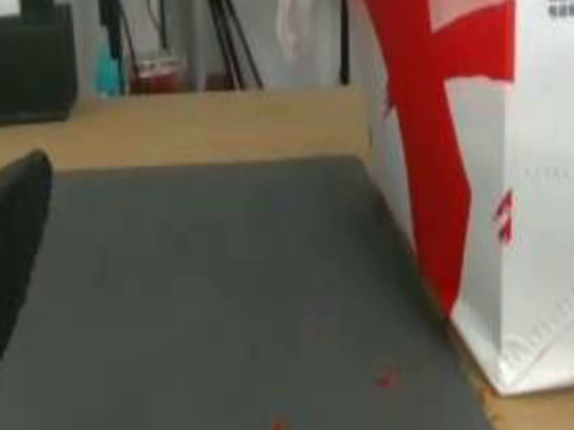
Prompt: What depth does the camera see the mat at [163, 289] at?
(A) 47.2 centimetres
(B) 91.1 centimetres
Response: A

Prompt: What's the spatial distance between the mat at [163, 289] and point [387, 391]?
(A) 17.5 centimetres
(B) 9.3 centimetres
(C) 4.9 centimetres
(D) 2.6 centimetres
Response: A

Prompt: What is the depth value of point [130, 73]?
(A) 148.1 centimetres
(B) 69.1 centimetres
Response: A

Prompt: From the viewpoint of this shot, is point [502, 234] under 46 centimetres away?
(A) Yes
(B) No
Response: A

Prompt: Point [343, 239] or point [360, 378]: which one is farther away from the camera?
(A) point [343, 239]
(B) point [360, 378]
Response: A

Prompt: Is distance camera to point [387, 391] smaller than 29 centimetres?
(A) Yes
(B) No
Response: B

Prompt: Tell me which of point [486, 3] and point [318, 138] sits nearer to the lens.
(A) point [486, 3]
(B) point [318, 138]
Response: A

